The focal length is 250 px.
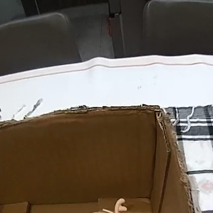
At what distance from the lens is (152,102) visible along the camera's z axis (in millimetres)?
427

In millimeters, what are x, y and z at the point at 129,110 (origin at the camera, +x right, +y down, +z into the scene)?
(18, 3, 191)

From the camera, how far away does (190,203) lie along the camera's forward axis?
0.124 metres

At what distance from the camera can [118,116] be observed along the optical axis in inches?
7.61

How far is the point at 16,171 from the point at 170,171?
6.21 inches

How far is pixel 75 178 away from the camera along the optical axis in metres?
0.248

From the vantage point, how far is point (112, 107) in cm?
19.3

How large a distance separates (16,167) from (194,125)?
27.0 centimetres

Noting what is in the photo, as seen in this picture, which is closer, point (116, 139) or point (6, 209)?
point (116, 139)

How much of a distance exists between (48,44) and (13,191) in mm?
386

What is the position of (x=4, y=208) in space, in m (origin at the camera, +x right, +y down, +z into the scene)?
(-0.135, 0.126, 0.282)

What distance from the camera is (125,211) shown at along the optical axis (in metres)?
0.263

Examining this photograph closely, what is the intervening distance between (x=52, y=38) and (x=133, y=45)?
1.196m

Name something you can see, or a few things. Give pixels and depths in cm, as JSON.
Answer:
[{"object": "open cardboard box", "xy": [46, 163], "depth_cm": 23.0}]

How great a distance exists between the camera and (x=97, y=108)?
0.633 feet

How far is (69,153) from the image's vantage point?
0.221m

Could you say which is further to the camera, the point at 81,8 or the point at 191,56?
the point at 81,8

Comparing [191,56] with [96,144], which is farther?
[191,56]
